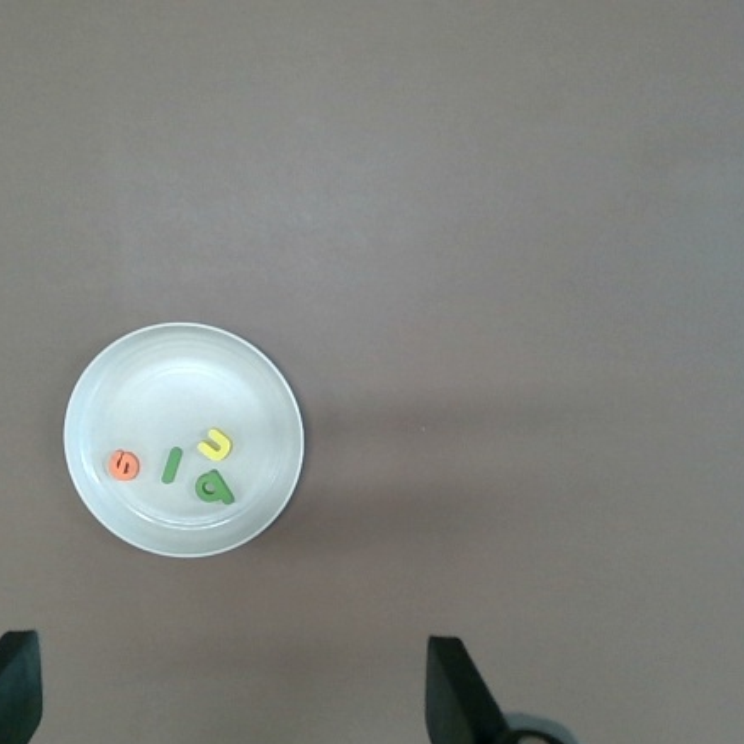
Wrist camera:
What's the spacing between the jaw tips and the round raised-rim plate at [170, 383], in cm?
41.0 cm.
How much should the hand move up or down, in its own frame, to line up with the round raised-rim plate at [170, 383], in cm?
3.7 cm up.
